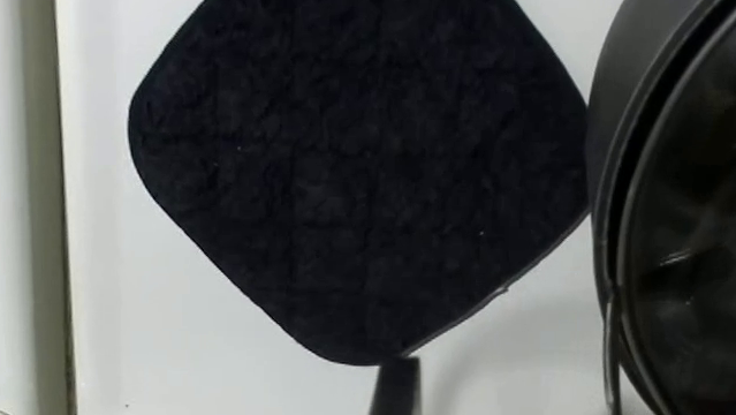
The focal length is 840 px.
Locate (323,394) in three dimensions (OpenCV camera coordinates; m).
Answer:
(-0.021, 0.088, 0.396)

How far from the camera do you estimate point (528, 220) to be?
33.2cm

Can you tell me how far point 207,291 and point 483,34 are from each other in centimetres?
16.9

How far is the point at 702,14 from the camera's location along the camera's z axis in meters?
0.185

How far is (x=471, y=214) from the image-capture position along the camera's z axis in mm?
336

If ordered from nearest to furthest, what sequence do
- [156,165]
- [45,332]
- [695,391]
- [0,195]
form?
[695,391] → [156,165] → [0,195] → [45,332]

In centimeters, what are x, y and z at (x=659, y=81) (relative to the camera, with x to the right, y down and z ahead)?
(6.7, -2.9, 19.2)

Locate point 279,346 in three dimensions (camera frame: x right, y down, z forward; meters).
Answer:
(-0.040, 0.064, 0.389)

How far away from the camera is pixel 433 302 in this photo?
1.163ft

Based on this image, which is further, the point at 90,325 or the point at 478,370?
the point at 90,325

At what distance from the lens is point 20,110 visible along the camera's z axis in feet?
1.205

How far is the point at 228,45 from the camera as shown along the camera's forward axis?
0.328 metres

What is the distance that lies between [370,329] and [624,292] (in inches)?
6.60

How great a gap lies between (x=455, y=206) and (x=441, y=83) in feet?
0.162

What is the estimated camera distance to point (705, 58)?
187 mm

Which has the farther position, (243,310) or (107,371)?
(107,371)

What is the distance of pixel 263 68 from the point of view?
0.329 meters

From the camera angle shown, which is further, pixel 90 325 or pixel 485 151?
pixel 90 325

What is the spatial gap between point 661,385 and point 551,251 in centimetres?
12.3

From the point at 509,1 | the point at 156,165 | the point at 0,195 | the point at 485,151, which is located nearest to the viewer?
the point at 509,1

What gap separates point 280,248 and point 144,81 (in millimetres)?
82

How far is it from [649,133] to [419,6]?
13.2 centimetres

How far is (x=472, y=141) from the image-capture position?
0.324m
